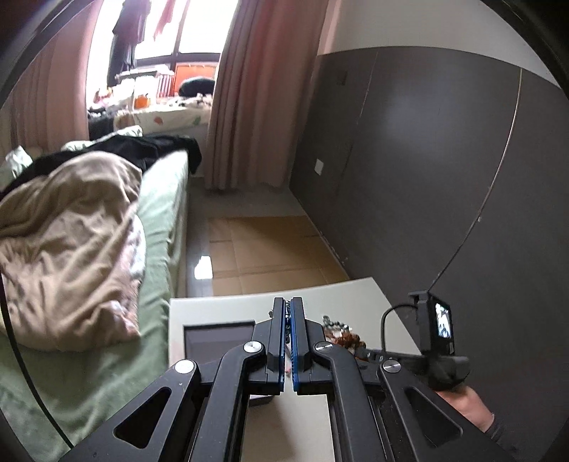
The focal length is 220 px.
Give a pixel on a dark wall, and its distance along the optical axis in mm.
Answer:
[426,177], 637 mm

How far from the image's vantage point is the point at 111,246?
352 millimetres

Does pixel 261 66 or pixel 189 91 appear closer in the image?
pixel 261 66

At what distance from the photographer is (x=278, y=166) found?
1587 millimetres

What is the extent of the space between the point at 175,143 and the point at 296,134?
0.887 meters

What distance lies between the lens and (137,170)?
53.9 cm

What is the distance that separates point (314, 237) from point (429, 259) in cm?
77.4

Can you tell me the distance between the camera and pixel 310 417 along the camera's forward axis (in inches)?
9.43

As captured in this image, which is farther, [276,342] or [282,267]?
[282,267]

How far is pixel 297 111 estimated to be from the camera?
4.344 ft

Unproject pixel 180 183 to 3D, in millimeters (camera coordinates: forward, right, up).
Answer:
(769, -419, 251)

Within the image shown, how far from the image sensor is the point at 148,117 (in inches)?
43.63

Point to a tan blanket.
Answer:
(67, 231)

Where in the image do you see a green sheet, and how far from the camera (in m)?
(159, 220), 0.531 m

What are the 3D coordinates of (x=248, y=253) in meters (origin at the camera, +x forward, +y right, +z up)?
(1.134, -0.197, -0.037)

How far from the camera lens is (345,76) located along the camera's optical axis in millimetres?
938

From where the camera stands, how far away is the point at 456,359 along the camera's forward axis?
0.158 m

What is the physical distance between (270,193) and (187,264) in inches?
36.74

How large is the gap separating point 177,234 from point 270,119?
1096 mm

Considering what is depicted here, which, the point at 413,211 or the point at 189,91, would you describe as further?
the point at 189,91
